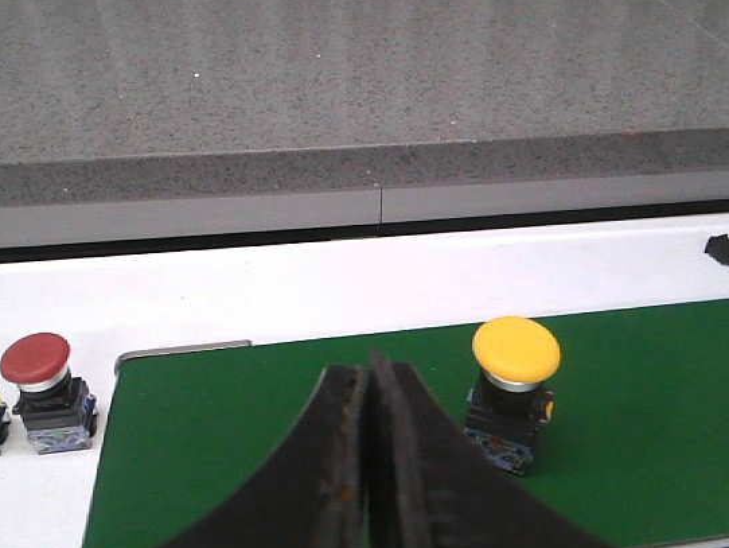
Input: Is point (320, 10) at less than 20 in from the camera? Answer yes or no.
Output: No.
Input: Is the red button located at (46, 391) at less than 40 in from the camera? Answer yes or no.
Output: Yes.
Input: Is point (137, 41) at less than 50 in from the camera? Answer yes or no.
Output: Yes.
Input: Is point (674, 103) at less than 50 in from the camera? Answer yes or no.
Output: Yes.
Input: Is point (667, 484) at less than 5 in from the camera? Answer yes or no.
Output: No.
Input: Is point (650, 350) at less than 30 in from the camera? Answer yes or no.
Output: Yes.
